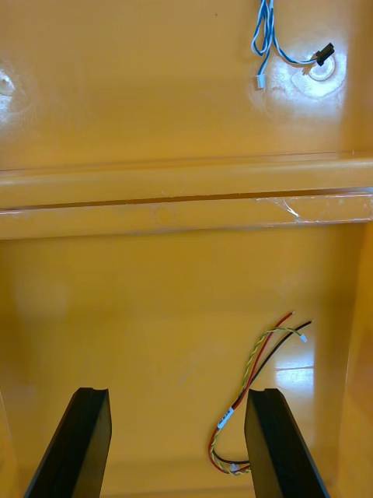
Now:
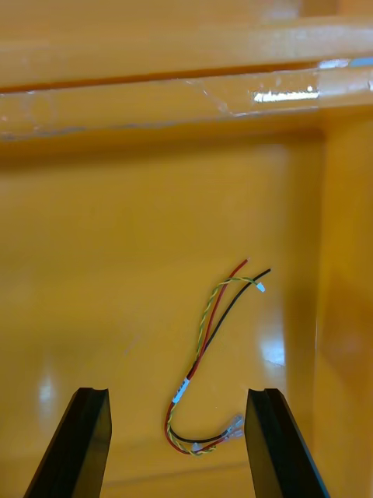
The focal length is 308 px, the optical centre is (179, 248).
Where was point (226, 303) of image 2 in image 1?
[271, 347]
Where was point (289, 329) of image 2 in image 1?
[322, 373]
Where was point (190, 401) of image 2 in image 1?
[232, 427]
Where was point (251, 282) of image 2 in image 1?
[293, 331]
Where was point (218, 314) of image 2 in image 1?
[263, 356]
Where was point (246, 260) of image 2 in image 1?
[291, 313]
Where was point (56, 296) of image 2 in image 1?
[132, 333]
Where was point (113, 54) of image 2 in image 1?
[221, 181]
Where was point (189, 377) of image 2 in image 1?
[233, 407]
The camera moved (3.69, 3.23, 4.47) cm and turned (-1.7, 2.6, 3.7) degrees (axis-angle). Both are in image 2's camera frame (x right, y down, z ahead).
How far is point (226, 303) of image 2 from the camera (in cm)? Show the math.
Same point in image 1: (271, 347)
Lens distortion: small
Without the rotation = (271, 347) rotated by (1.7, -2.6, -3.7) degrees = (261, 330)
Shift in x = 261 - 226 = 35 px
Pixels from centre = 261 - 179 = 82 px
Depth = (focal length * move right - pixels from centre * move ahead) / shift = (308 * 3.69 - 82 * 4.47) / 35 = (1136.52 - 366.54) / 35 = 769.98 / 35 = 22.0 cm
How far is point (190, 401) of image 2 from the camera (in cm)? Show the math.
Same point in image 1: (232, 427)
Lens distortion: small
Without the rotation = (232, 427) rotated by (1.7, -2.6, -3.7) degrees = (228, 410)
Shift in x = 228 - 190 = 38 px
Pixels from centre = 228 - 179 = 49 px
Depth = (focal length * move right - pixels from centre * move ahead) / shift = (308 * 3.69 - 49 * 4.47) / 38 = (1136.52 - 219.03) / 38 = 917.49 / 38 = 24.1 cm
